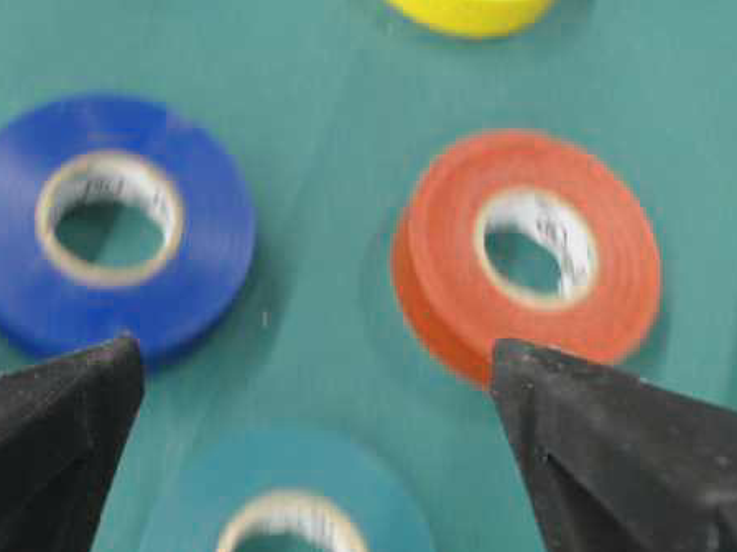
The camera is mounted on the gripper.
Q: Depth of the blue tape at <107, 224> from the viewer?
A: 29 centimeters
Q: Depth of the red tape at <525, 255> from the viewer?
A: 32 centimeters
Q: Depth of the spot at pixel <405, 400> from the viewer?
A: 29 centimeters
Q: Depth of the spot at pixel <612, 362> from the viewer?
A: 31 centimeters
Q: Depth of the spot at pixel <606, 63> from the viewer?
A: 36 centimeters
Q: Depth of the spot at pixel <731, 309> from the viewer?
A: 33 centimeters
